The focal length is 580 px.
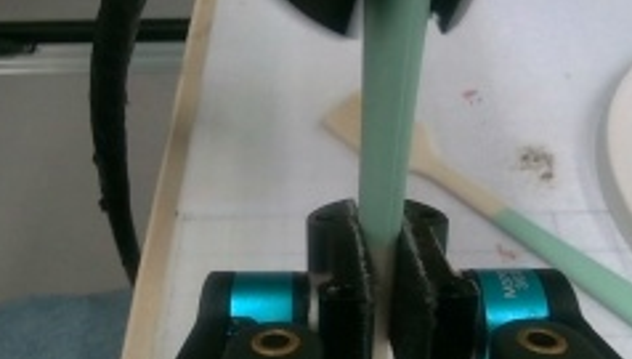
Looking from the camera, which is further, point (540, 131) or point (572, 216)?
point (540, 131)

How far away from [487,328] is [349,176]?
0.652 ft

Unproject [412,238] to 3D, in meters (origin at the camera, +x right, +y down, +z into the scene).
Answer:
(0.016, 0.010, 0.094)

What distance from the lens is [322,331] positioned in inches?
3.08

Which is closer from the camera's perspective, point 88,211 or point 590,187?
point 590,187

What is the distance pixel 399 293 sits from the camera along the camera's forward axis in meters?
0.10

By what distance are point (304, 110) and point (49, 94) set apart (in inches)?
44.67

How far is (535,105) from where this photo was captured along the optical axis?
11.86 inches

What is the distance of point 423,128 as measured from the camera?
292mm

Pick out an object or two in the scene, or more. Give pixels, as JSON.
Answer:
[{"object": "mint-green utensil handle", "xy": [396, 70]}]

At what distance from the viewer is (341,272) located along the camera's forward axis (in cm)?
8.4

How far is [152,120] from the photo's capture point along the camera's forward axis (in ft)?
3.96

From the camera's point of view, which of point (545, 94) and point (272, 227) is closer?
point (272, 227)

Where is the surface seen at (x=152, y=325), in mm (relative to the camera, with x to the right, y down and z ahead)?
(-66, 60, 230)

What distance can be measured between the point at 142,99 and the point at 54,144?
201mm

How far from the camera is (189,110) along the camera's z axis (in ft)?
1.02

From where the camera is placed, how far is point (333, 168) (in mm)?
279

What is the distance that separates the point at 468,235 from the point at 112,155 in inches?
7.15
